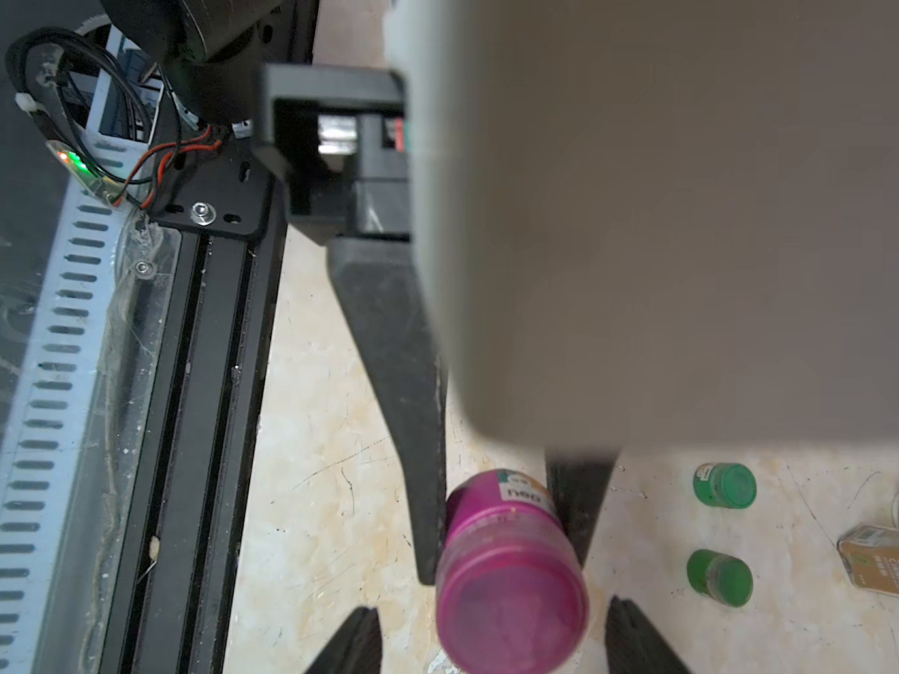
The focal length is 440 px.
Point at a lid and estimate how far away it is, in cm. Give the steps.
Pixel: (510, 625)
Endpoints: (437, 613), (587, 613)
Apparent size = 587 − 437 = 150 px
True size ≈ 3.2 cm
Distance = focal length × true size ÷ apparent size = 440 × 3.2 ÷ 150 = 9.4 cm
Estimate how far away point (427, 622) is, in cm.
30.1
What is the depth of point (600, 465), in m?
0.099
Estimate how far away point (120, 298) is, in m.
0.284
